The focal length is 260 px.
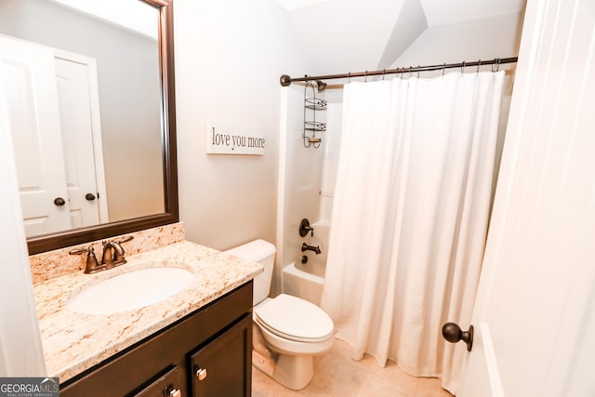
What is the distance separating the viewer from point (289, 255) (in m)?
2.31

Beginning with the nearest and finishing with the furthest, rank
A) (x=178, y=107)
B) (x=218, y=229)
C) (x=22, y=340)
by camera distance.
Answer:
1. (x=22, y=340)
2. (x=178, y=107)
3. (x=218, y=229)

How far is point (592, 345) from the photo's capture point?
0.26 metres

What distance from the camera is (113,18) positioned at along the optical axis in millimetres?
1084

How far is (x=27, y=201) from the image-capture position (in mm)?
913

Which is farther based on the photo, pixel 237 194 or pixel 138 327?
pixel 237 194

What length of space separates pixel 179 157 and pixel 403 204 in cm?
133

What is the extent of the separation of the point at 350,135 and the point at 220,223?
3.37ft

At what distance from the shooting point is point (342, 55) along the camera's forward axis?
2084 millimetres

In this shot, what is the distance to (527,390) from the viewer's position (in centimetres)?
37

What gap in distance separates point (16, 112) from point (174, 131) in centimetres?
54

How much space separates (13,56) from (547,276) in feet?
4.81

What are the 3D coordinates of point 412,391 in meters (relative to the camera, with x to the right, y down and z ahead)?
(0.70, 1.18, 1.61)

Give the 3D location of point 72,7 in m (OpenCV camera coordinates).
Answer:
(-0.83, -0.70, 0.98)

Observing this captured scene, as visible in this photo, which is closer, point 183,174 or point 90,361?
point 90,361

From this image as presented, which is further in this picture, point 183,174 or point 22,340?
point 183,174

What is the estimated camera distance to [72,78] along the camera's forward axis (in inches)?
39.2

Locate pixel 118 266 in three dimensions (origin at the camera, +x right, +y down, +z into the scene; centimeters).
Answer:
(-73, 28, 107)

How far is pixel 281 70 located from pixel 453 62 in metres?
1.34

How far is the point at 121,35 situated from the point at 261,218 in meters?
1.31

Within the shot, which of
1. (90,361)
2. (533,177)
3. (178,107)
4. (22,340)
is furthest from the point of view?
(178,107)

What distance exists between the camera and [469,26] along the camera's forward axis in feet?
6.40

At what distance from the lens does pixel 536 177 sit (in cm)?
45
